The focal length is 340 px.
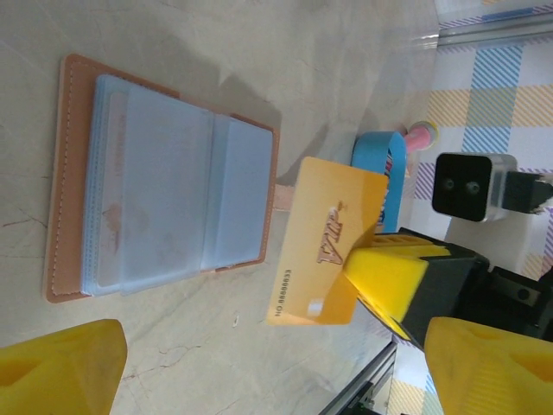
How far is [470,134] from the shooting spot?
2.525ft

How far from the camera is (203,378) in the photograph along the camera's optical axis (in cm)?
23.7

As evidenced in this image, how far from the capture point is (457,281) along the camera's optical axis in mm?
182

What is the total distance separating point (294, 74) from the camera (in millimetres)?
281

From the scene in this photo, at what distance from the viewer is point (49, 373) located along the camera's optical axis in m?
0.064

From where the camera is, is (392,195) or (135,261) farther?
(392,195)

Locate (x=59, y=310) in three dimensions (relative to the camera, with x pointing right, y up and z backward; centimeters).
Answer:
(-9.4, -4.5, -14.8)

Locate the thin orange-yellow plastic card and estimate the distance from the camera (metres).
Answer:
(327, 238), 0.172 metres

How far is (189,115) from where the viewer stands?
0.182 metres

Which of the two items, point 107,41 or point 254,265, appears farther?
point 254,265

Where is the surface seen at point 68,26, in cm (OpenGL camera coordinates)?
(-8.2, 7.4, -13.6)

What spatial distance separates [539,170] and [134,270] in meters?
0.827

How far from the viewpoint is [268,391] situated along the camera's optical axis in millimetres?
317

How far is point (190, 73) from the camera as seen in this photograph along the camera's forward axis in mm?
191

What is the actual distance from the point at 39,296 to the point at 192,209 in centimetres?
8.1

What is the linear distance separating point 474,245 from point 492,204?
3.3 centimetres

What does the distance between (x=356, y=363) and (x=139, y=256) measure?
0.495 meters

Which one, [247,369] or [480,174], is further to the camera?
[247,369]
